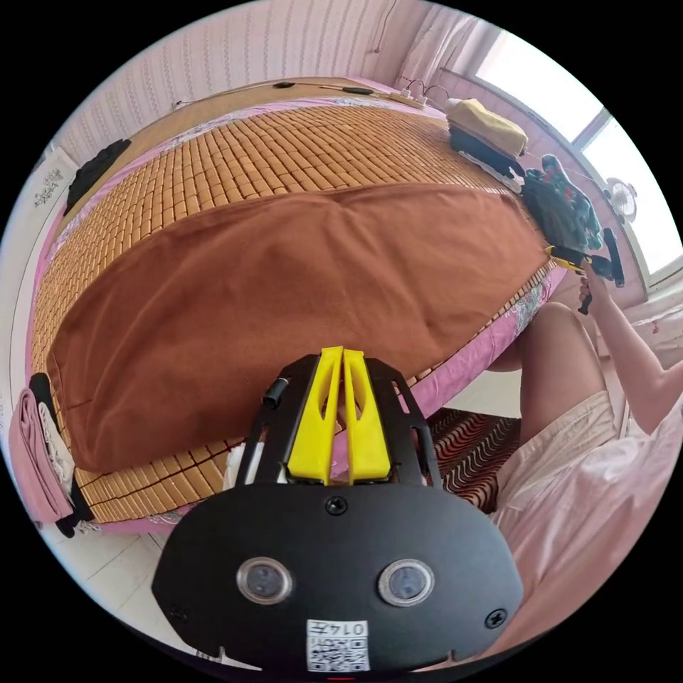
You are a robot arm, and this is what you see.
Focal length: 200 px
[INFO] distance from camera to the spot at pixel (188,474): 6 inches
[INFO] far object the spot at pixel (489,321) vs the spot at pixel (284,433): the spot at pixel (489,321)
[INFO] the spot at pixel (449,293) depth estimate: 9 inches
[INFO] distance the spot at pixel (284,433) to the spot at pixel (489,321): 11 inches
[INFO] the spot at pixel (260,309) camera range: 7 inches
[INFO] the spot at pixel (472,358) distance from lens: 9 inches
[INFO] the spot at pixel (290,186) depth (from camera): 9 inches
